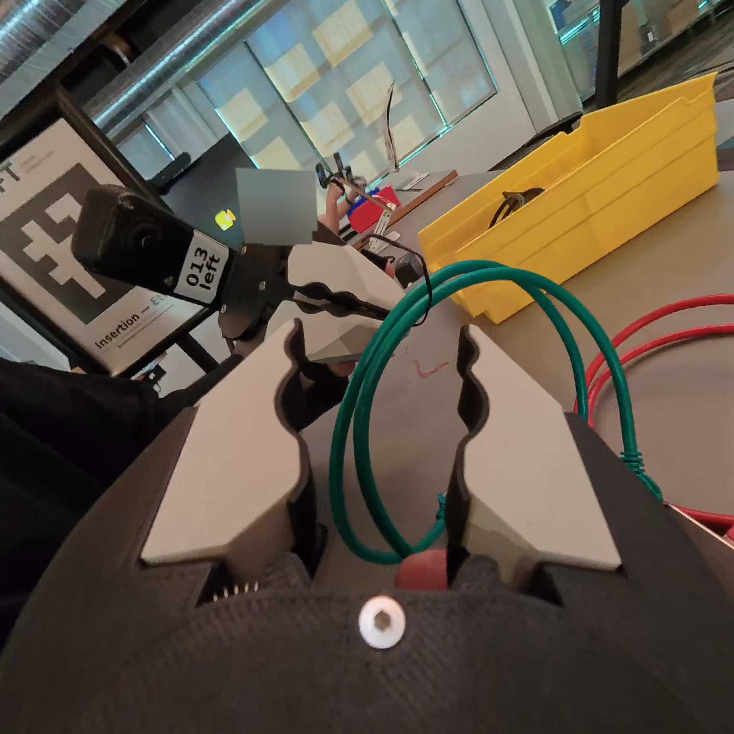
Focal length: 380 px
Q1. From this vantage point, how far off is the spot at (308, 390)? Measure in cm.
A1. 32.7 cm.

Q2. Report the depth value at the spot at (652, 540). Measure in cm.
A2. Looks like 6.2 cm.

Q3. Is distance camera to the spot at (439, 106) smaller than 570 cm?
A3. Yep

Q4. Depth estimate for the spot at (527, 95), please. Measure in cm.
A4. 444.7 cm from the camera.

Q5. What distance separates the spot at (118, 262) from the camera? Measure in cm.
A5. It's about 19.6 cm away.

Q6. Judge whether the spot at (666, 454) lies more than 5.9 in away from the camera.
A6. Yep

